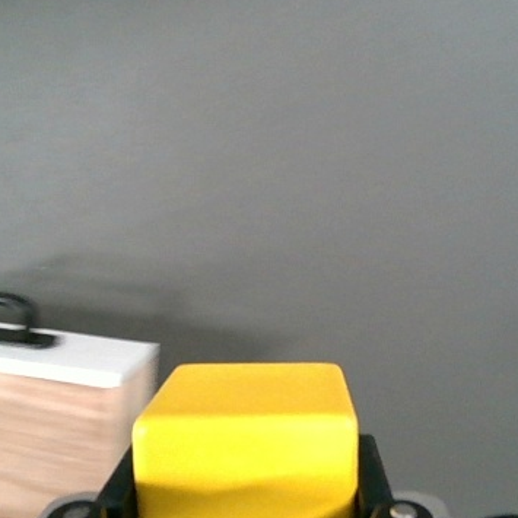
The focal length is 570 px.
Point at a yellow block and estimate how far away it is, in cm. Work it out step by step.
Pixel: (244, 448)
Opposite edges: (137, 491), (355, 491)
Size in pixels = 355 − 137 = 218 px
Actual size ≈ 4.7 cm
Distance from the camera = focal length × actual size / size in pixels = 570 × 4.7 / 218 = 12.3 cm
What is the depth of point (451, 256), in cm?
52.1
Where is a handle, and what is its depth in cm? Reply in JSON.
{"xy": [24, 310], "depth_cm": 41.6}
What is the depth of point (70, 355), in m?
0.40
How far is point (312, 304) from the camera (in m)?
0.54
